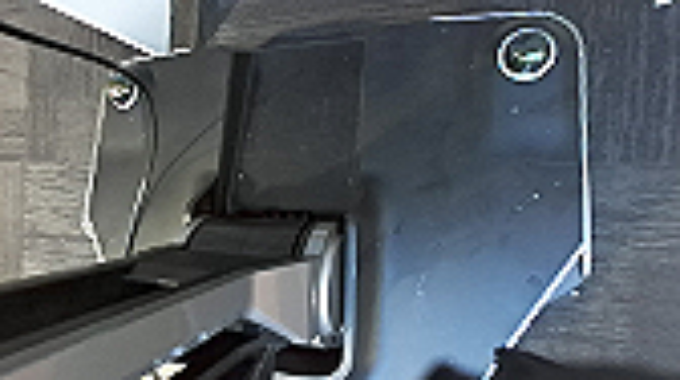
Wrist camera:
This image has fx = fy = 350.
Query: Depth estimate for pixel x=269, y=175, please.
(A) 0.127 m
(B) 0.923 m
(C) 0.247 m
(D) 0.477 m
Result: D
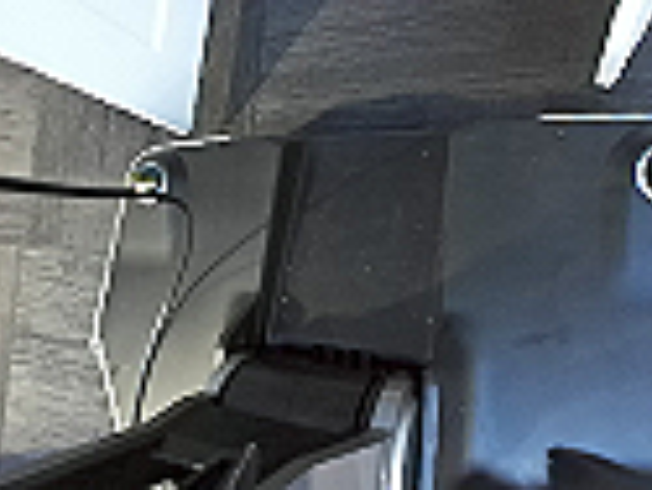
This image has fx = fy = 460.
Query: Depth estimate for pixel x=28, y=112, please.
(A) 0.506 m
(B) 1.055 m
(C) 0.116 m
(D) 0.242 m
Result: B
